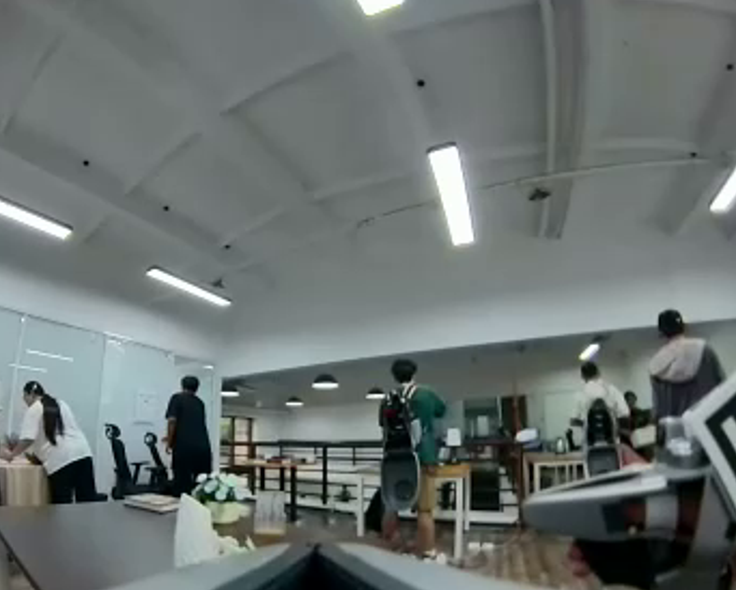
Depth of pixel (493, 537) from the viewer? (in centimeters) Estimated at 256.3 cm.
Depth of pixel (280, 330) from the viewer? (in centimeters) Estimated at 501.2 cm.
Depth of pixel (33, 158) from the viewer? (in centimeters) Estimated at 211.5 cm.
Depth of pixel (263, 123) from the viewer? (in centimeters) Estimated at 284.7 cm.
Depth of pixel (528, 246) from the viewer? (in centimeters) Estimated at 417.4 cm.
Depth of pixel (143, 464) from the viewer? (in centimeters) Estimated at 270.5 cm.
